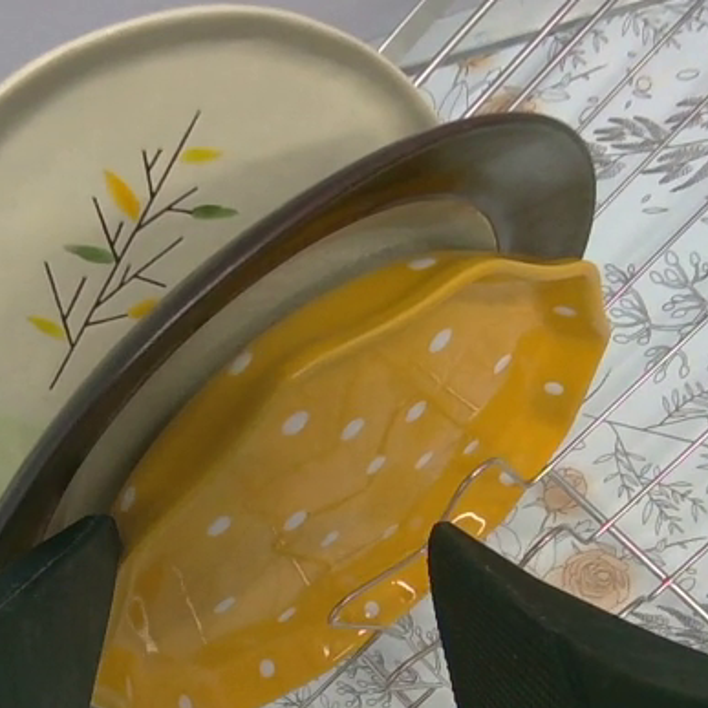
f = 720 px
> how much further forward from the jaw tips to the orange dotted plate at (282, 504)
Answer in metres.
0.036
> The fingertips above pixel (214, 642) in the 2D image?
Yep
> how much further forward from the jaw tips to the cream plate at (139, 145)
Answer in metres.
0.104
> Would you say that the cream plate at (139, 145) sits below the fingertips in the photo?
Nope
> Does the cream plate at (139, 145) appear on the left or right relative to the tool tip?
left
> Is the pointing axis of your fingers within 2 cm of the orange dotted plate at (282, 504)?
Nope
